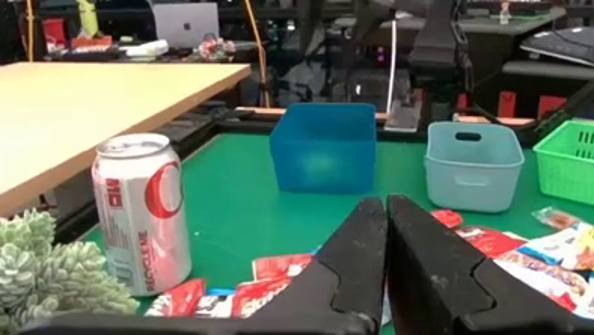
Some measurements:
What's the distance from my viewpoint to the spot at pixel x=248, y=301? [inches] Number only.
14.8
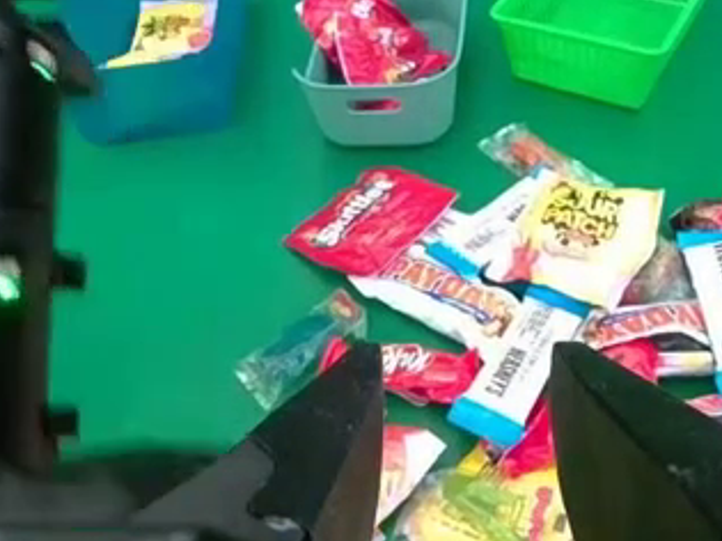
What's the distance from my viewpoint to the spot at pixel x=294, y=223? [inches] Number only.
17.8
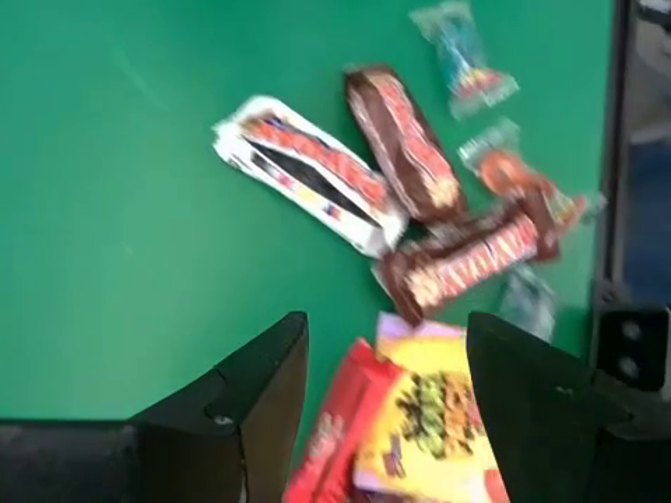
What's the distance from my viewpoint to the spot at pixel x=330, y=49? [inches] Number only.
9.9
